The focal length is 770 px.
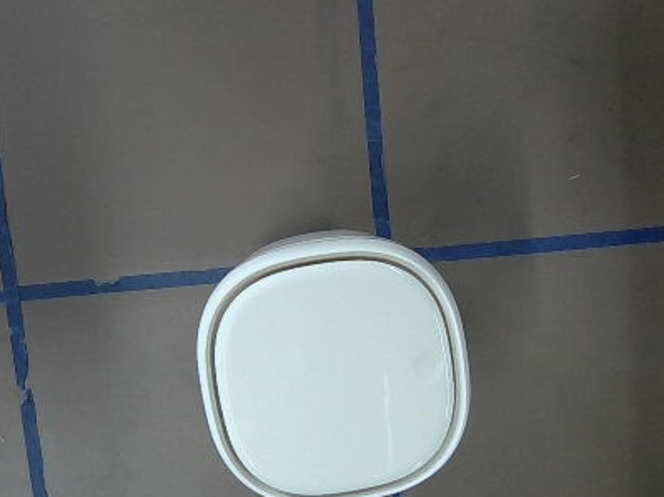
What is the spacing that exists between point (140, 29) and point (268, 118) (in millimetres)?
93

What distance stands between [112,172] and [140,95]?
0.050 m

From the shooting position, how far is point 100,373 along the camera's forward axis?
0.493 m

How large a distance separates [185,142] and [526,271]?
0.231 m

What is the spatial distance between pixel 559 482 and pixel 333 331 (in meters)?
0.249

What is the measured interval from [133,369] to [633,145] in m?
0.348

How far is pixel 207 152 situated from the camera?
48.0 cm

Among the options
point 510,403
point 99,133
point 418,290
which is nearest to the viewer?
point 418,290

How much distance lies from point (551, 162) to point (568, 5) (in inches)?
3.70

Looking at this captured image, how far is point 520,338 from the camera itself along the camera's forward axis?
50.3 centimetres

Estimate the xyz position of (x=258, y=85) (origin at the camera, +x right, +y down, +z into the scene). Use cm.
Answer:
(-4.5, -10.0, 47.7)

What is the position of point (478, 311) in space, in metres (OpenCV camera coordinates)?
(0.095, 0.041, 0.500)

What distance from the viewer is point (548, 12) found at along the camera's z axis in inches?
18.93

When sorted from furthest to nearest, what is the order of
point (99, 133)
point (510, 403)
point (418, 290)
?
point (510, 403), point (99, 133), point (418, 290)

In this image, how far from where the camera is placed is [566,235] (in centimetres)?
49.6

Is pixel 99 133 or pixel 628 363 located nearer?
pixel 99 133

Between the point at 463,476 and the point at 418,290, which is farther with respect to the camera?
the point at 463,476

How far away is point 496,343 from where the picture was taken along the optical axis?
0.502 metres

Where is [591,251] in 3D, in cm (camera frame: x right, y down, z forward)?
(16.6, 0.2, 49.8)

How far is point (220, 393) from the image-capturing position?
36.3 centimetres

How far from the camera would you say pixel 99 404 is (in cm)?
49.6

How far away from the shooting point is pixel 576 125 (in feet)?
1.605

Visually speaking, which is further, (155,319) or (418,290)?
(155,319)
